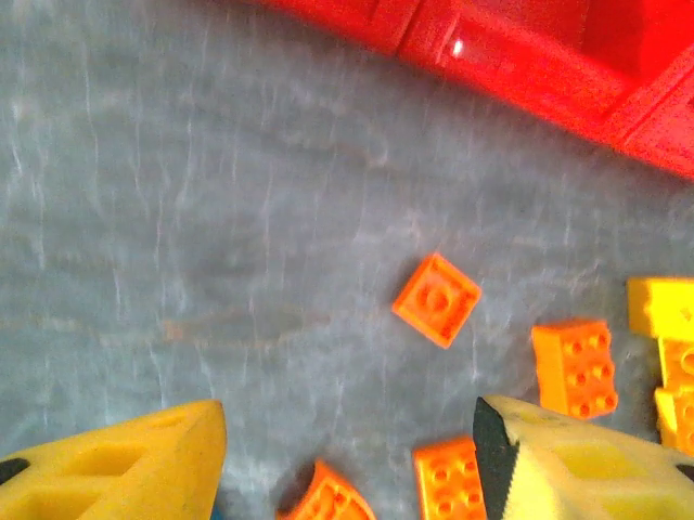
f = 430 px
Input: If you sort the yellow block at (662, 302) and the orange lego at (437, 300) by negative x ascending, which is at index 0, the orange lego at (437, 300) or the yellow block at (662, 302)?
Output: the yellow block
Input: Panning which way, left or right, would carry the yellow block at (662, 302) out of view before it ever reaches the centre?
Output: left
